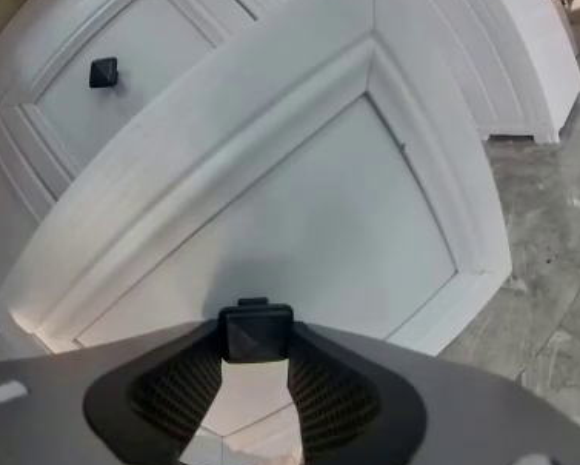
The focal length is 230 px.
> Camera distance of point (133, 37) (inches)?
I'd estimate 6.3 inches.
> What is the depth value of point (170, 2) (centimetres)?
Its depth is about 15.5 centimetres.
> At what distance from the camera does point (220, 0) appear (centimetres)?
Roughly 16.4 centimetres from the viewpoint.
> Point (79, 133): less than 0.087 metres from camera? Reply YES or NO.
NO.
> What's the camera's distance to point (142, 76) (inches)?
6.9 inches.
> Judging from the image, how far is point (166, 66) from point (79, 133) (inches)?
I get 4.7 inches.
